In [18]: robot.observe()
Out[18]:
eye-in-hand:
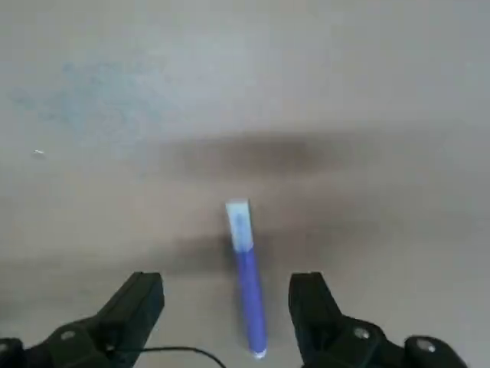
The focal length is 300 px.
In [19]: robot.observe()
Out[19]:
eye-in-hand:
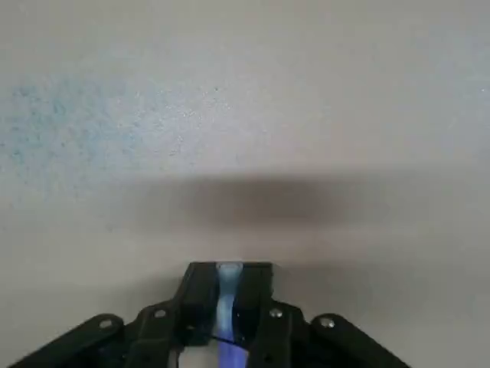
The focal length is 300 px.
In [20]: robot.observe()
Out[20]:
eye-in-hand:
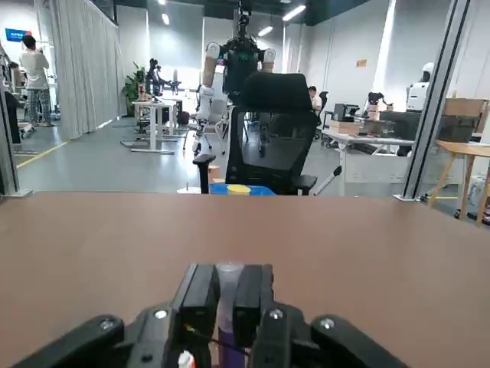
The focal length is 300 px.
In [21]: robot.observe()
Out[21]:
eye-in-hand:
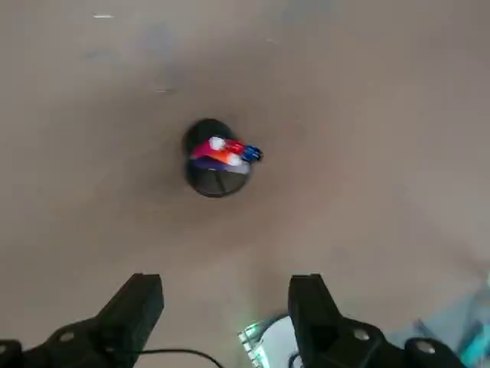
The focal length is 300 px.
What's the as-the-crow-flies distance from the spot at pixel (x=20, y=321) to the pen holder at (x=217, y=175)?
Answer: 46.4 centimeters
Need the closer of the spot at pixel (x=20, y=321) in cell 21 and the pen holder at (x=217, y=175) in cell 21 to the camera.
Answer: the pen holder at (x=217, y=175) in cell 21
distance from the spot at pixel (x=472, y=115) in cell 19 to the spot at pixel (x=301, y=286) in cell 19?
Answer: 13.8 centimeters
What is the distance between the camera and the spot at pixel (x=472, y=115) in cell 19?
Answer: 16.7 centimeters
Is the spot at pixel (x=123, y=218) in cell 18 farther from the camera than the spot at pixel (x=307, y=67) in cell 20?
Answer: no
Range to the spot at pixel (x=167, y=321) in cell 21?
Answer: 61.8 centimeters
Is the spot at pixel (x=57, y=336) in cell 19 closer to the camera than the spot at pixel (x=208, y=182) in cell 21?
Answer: yes
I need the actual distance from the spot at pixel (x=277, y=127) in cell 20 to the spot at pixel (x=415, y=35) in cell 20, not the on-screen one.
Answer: 499.2 centimeters
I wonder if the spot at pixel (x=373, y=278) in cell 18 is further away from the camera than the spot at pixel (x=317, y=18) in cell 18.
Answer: yes
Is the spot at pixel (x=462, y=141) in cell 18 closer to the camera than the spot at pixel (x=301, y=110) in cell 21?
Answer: yes
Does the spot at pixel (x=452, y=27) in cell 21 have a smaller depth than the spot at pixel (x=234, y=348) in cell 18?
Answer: no
